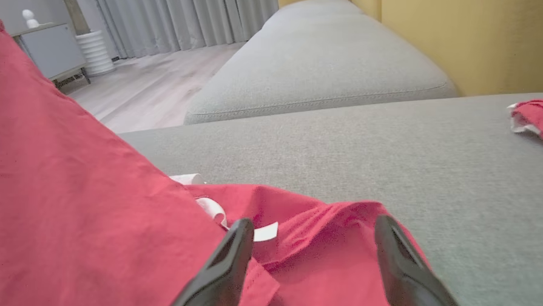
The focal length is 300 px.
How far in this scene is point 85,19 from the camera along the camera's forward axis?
3237mm

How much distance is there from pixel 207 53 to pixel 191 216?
3327 millimetres

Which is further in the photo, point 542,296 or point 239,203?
point 239,203

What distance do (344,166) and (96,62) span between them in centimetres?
340.2

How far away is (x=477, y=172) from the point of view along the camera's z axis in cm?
21.0

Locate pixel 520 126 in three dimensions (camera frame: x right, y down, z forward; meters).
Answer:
(0.222, -0.026, 0.246)

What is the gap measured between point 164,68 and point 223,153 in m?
2.86

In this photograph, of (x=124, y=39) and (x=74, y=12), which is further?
(x=124, y=39)

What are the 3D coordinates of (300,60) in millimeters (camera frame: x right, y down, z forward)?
(67, -201, 698)

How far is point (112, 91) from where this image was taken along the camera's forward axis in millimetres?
2466

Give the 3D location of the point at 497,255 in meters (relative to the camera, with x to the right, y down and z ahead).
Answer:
(0.126, 0.056, 0.145)

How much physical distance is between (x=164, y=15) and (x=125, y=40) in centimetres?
55.5

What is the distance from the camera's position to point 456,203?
186 mm

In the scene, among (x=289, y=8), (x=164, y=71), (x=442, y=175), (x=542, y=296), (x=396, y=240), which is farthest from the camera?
(x=164, y=71)

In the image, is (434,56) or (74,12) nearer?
(434,56)

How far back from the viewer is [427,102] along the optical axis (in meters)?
0.37

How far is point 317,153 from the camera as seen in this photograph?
0.28 metres

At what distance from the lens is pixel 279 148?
296mm

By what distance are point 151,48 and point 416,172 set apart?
13.115ft

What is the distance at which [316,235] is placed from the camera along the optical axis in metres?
0.16

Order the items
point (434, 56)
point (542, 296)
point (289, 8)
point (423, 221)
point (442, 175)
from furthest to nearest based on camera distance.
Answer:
1. point (289, 8)
2. point (434, 56)
3. point (442, 175)
4. point (423, 221)
5. point (542, 296)

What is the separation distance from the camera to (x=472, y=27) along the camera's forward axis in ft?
1.74

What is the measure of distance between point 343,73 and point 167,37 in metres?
3.53
